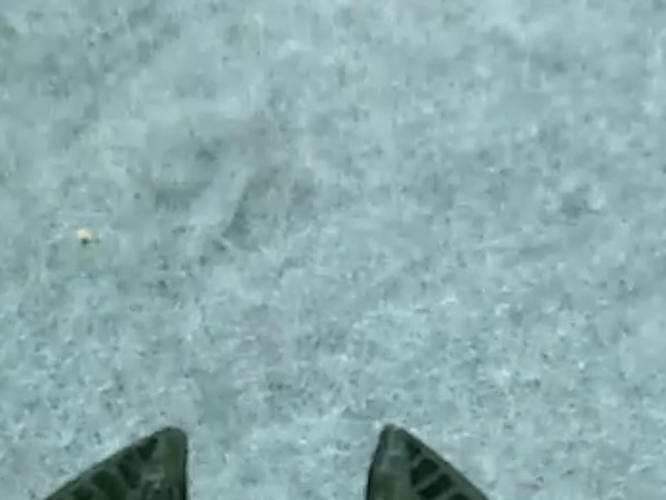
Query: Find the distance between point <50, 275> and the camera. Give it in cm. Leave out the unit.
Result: 15.8
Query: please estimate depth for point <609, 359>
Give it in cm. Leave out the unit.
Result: 16.0
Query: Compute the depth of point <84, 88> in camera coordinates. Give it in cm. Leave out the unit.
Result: 16.1
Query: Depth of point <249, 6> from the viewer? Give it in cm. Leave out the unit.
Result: 16.3
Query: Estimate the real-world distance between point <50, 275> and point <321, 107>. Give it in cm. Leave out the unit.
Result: 6.0
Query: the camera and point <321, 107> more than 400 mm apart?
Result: No.
